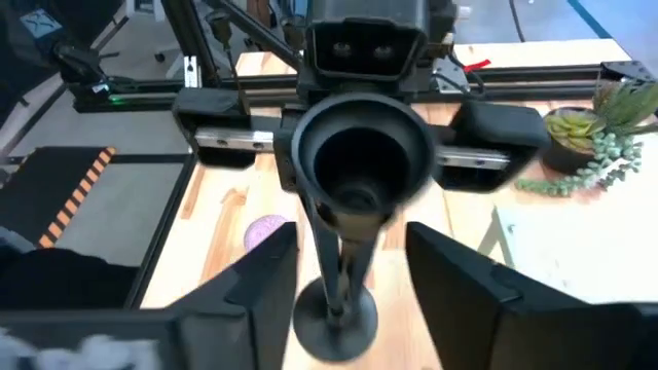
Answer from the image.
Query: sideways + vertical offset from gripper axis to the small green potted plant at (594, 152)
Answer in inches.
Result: In the tool frame, pointing the fingers straight at the small green potted plant at (594, 152) calls for a shift of 12.4 inches to the right and 2.0 inches down.
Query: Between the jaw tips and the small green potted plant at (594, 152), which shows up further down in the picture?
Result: The jaw tips are further down in the picture.
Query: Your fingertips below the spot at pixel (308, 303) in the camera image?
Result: No.
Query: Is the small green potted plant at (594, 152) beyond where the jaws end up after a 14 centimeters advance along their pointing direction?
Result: Yes.
